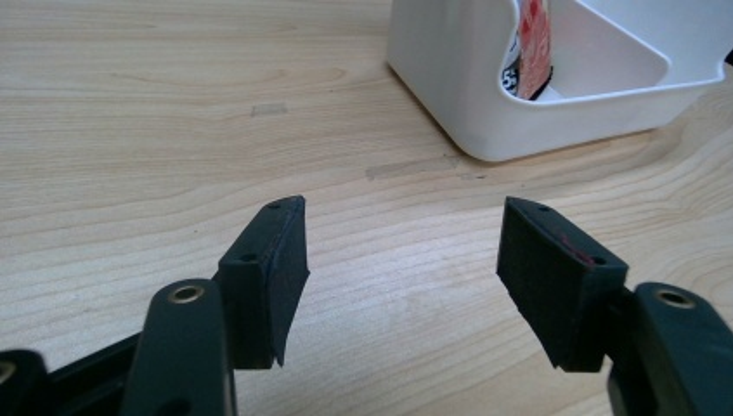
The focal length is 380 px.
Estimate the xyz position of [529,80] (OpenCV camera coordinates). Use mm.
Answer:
(112, -87, 256)

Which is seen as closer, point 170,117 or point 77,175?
point 77,175

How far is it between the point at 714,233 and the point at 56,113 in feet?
1.263

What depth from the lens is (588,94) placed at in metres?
0.281

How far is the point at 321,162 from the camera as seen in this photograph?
20.3cm

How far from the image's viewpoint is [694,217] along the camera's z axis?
0.244m

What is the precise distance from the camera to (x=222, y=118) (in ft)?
0.685

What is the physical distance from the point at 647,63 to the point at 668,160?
0.280 feet

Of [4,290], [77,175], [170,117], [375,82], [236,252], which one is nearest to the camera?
[236,252]

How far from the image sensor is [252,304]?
72 millimetres

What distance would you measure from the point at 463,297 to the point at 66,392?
142mm

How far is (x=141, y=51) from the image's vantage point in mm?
232

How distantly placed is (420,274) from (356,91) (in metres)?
0.142

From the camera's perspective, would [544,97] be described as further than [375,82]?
Yes

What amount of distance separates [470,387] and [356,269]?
0.064m

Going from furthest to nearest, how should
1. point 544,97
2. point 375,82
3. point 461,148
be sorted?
point 544,97, point 375,82, point 461,148

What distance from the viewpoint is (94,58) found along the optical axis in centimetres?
21.8

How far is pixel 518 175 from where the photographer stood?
23.2 cm

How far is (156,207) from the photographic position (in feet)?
0.538

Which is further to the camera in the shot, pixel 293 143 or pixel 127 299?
pixel 293 143

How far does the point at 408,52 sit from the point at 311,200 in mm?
127

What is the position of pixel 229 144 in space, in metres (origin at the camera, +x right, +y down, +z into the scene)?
(-0.072, -0.033, 0.197)

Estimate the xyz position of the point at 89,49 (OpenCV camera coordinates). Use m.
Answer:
(-0.164, -0.094, 0.222)
